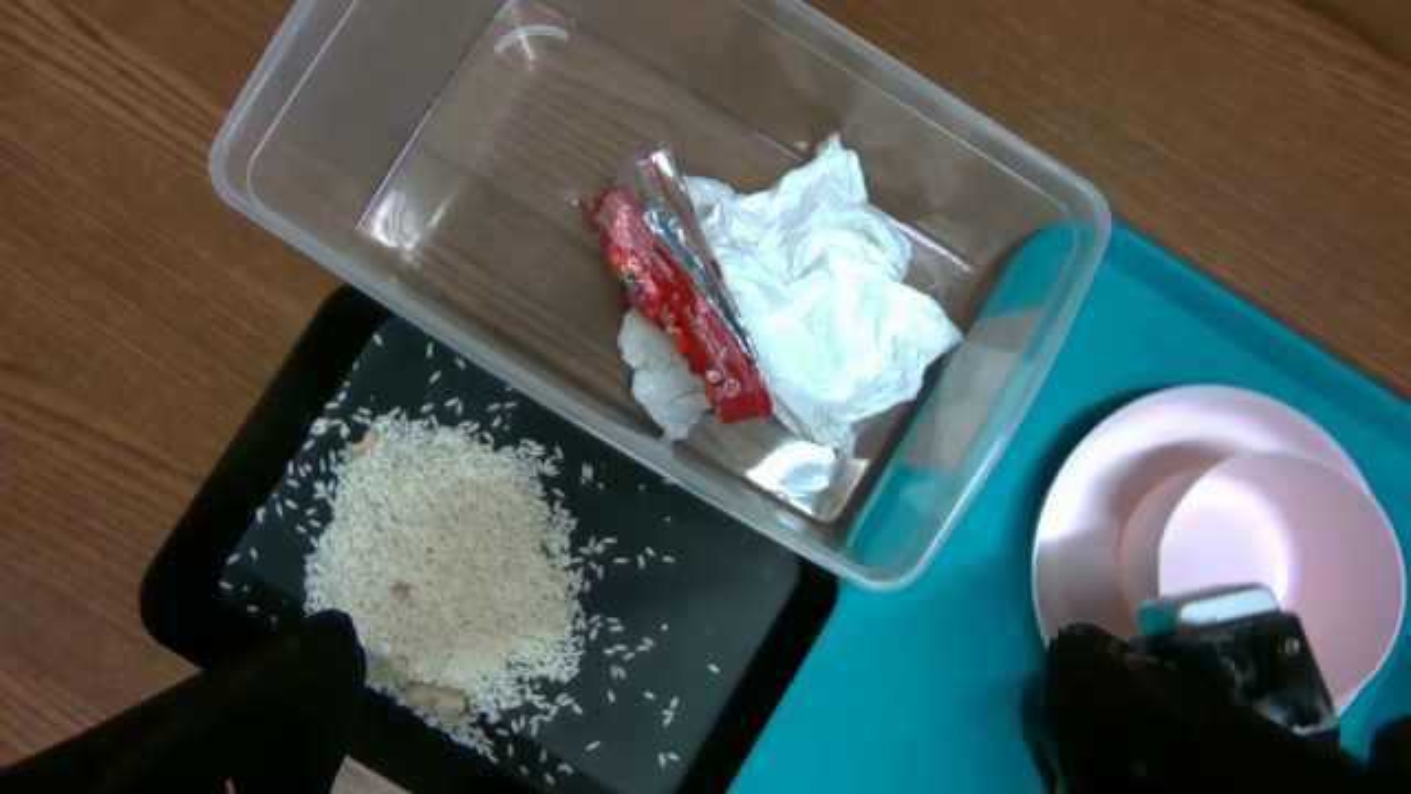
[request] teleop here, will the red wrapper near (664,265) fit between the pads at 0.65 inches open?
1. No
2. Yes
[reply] 1
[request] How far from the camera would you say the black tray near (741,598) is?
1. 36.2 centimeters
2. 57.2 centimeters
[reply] 1
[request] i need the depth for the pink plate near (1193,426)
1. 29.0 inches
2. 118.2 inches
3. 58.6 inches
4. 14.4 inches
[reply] 4
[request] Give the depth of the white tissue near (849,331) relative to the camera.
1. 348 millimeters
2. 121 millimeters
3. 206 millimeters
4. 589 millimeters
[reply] 1
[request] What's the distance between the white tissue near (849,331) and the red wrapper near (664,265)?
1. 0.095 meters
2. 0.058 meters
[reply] 1
